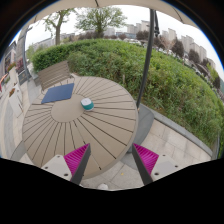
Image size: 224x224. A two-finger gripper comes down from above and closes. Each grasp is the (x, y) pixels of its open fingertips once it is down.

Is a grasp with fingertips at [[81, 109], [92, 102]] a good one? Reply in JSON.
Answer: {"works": true}

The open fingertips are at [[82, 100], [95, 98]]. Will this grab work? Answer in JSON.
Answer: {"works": false, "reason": "slips"}

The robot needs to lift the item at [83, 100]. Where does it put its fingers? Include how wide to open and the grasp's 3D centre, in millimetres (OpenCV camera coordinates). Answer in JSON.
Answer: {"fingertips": [[80, 109], [94, 103]], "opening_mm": 85, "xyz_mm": [-132, -28, 461]}

